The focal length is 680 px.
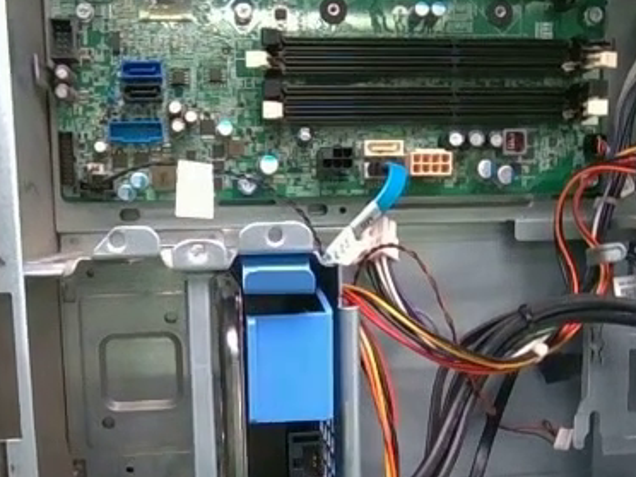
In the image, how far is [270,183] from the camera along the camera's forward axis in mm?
303

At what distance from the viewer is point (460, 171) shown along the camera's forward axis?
0.318m

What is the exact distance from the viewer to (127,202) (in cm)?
29.7

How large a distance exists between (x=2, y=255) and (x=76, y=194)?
15.4cm

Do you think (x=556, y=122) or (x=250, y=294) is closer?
(x=250, y=294)

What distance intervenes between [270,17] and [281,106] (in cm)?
4.1

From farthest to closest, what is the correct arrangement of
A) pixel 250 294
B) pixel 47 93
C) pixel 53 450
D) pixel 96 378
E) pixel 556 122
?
1. pixel 556 122
2. pixel 96 378
3. pixel 47 93
4. pixel 53 450
5. pixel 250 294

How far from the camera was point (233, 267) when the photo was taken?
162 millimetres

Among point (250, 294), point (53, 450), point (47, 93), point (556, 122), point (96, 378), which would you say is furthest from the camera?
point (556, 122)

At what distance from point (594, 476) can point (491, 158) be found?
0.165 m

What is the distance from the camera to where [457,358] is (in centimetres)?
26.7

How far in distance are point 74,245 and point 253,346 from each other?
0.541 feet

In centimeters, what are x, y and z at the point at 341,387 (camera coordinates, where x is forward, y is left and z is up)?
(17.2, -0.6, -3.8)

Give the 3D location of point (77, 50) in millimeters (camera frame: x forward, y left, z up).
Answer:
(286, 102, 79)

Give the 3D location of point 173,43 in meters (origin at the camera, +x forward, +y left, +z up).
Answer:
(0.296, 0.063, 0.084)

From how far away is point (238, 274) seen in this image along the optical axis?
16.0cm

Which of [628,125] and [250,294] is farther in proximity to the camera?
[628,125]

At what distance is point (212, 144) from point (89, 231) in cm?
6.7

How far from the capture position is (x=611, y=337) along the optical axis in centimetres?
28.7

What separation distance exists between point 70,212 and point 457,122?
176mm

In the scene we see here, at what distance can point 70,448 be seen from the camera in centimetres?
30.3

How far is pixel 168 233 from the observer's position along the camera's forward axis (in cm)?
30.1
